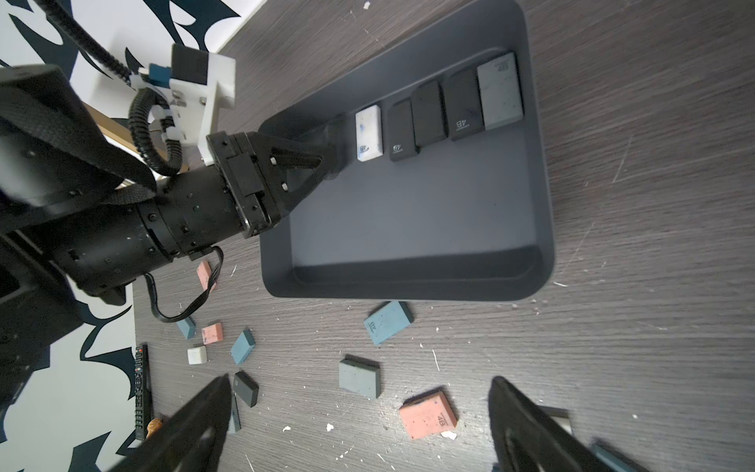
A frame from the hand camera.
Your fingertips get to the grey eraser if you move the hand 9.8 cm to the right, 9.1 cm up and 15.8 cm forward.
